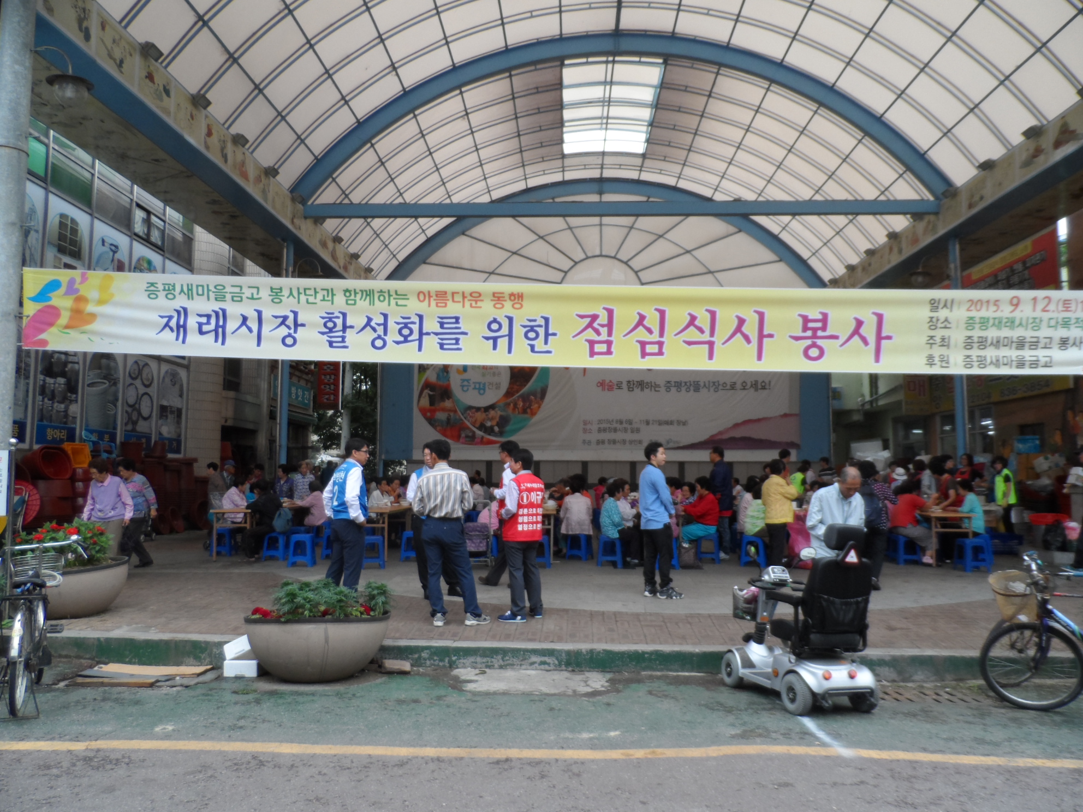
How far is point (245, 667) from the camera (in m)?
5.93
